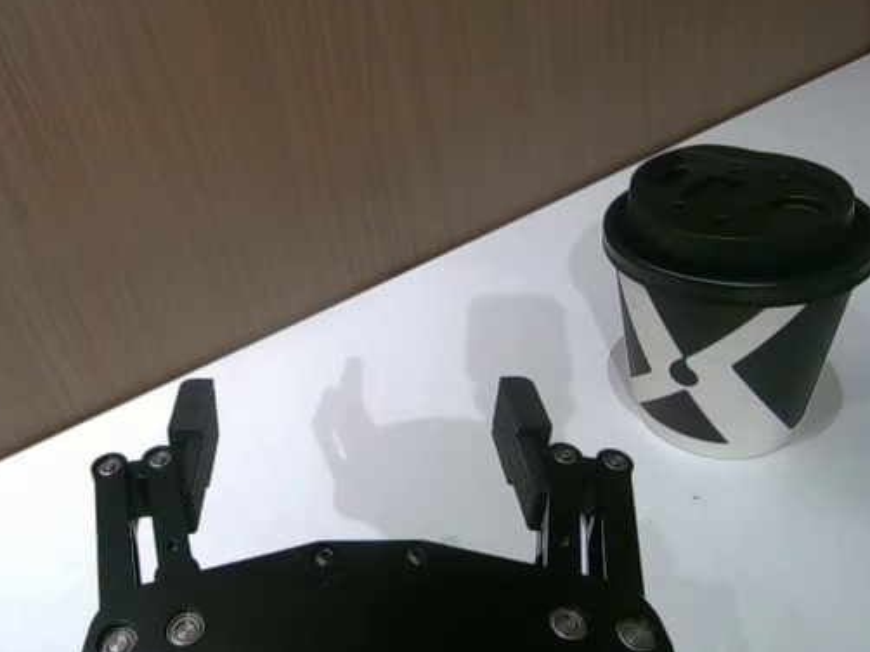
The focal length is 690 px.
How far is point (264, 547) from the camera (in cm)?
29.2
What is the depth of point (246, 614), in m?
0.098
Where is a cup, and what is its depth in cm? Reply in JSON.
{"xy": [730, 309], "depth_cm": 22.2}
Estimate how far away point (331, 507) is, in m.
0.302
